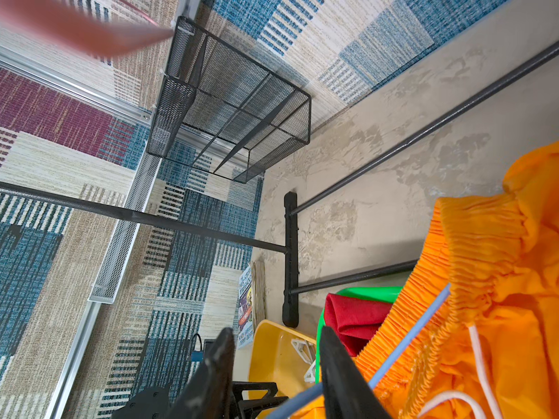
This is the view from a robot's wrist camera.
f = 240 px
Operator: The green tray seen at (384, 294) is on the left or the right of the end effector?
1: left
2: right
Robot: 2
Operator: Along the gripper's pointing direction, how far is the fingertip plane from the green tray?
1: 158 mm
2: 280 mm
3: 50 mm
4: 89 mm
Robot: 1
